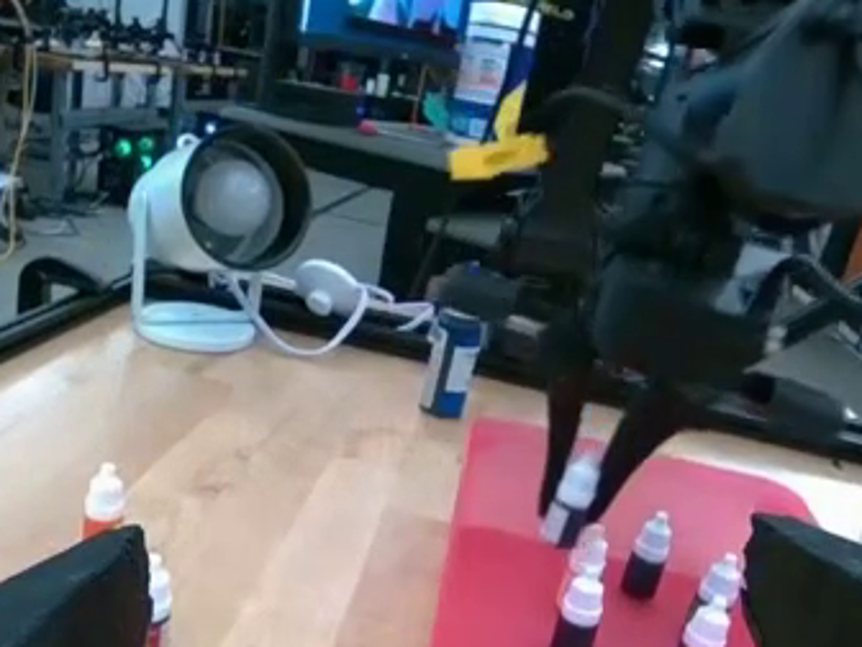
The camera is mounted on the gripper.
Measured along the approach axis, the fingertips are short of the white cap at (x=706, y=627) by 216 mm.
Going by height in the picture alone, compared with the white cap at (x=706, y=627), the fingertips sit higher.
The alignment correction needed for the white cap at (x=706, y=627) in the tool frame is 142 mm right and 168 mm down.
